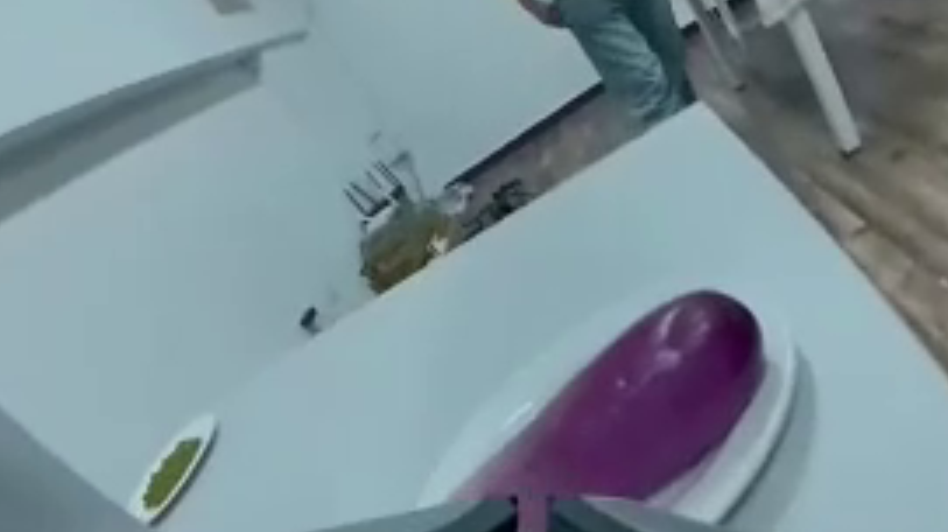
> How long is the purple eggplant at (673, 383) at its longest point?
84 millimeters
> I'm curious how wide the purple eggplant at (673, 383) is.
46 millimeters
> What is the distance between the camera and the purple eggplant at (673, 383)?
153 millimeters
